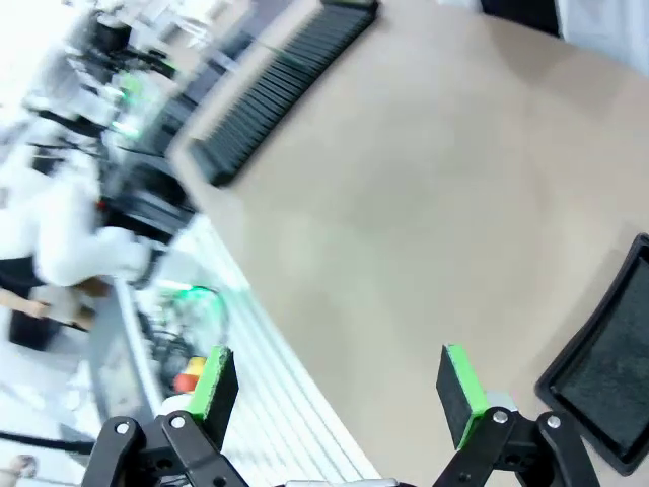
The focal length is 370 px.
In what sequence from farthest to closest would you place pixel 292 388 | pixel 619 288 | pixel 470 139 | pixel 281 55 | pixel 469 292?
pixel 281 55, pixel 292 388, pixel 470 139, pixel 469 292, pixel 619 288

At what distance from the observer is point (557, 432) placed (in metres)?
0.08

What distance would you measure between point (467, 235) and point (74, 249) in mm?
695

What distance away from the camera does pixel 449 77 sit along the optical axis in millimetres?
479

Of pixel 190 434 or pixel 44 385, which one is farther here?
pixel 44 385

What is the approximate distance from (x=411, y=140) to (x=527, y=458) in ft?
1.50

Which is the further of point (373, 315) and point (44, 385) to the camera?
point (44, 385)

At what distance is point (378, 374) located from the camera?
0.40m

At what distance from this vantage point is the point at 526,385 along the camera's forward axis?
1.007 ft

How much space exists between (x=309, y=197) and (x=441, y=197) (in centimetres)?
20.7

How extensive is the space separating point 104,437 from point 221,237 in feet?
1.88

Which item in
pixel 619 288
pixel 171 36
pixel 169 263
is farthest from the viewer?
pixel 171 36

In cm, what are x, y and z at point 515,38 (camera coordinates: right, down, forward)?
(28.8, -32.3, 43.5)

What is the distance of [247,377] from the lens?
70.2 cm

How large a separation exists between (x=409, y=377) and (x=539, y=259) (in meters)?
0.19

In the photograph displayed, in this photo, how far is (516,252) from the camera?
0.36 metres

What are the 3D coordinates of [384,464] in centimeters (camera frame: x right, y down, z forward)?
(6.6, 23.8, 35.8)

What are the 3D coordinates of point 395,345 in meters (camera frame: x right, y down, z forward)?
(0.080, 0.108, 0.404)

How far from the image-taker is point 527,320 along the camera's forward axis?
32.9 cm

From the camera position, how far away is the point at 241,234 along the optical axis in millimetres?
613

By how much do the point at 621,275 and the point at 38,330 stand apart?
317.7 cm

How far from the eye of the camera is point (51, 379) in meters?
2.08

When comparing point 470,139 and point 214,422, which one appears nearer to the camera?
point 214,422
